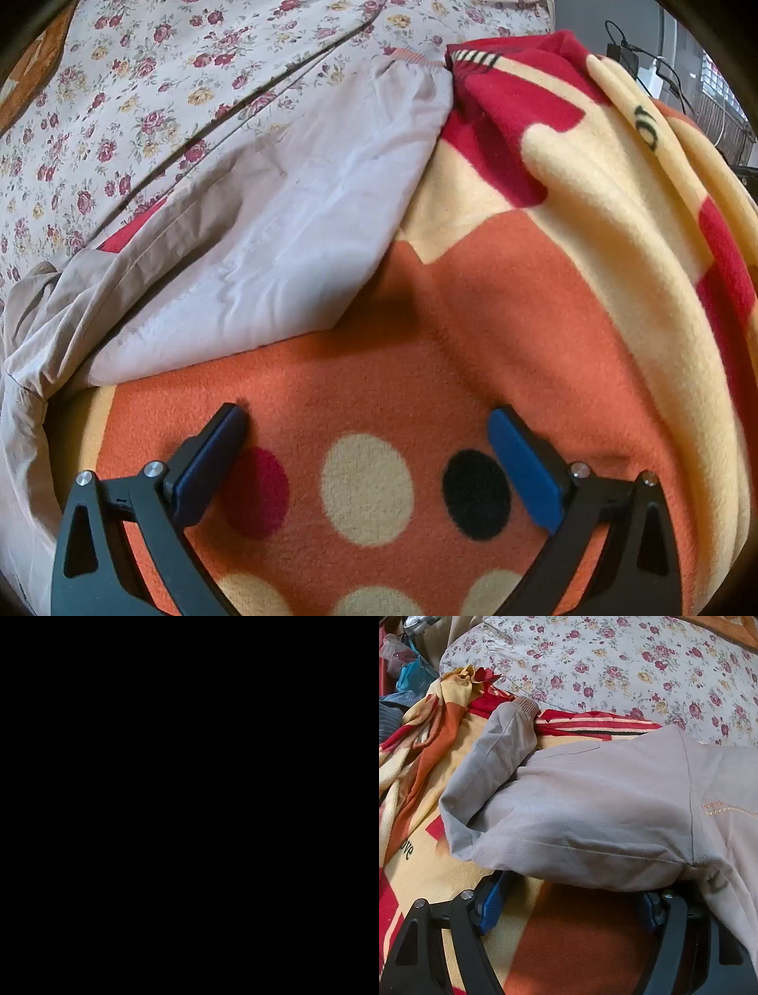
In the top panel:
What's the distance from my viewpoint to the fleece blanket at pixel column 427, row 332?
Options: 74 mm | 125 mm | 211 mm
125 mm

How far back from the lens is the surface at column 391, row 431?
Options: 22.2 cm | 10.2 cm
10.2 cm

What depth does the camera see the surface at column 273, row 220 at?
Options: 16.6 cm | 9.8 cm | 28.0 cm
16.6 cm

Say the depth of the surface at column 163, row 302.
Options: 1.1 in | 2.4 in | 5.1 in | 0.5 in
5.1 in

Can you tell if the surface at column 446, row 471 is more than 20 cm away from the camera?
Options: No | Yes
No

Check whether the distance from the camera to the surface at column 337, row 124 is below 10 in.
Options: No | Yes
Yes

